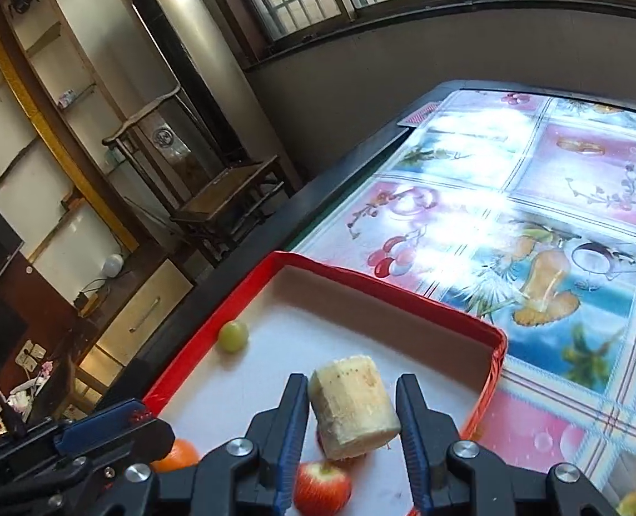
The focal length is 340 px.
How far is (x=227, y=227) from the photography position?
1304mm

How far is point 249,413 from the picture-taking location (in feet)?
0.684

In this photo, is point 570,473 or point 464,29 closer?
point 570,473

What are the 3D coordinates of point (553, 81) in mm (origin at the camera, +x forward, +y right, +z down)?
(784, 715, -593)

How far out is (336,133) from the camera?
1678 millimetres

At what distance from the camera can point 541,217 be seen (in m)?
0.223

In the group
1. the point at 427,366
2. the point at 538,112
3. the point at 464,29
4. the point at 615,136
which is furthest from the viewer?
the point at 464,29

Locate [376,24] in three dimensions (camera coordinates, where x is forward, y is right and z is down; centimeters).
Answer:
(108.9, 19.6, -91.9)

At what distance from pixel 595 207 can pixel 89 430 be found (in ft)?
1.215

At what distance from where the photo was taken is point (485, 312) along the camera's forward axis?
0.191 meters

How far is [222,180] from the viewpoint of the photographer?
59.34 inches

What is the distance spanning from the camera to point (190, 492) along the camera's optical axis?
0.205 ft

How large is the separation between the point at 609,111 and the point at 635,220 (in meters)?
0.184

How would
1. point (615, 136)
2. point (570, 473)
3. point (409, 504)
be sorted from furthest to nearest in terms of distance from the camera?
point (615, 136) → point (409, 504) → point (570, 473)

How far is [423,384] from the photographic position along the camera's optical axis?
17.4 centimetres

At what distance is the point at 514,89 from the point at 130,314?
168.3 centimetres

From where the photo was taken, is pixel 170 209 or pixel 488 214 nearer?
pixel 488 214

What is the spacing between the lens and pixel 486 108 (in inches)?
14.33

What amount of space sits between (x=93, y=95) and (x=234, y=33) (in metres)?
0.826

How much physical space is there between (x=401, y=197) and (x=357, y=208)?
0.045 meters

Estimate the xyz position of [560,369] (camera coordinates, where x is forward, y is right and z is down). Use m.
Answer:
(0.142, 0.129, 0.057)

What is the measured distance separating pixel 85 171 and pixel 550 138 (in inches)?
75.73

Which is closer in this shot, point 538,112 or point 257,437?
point 257,437
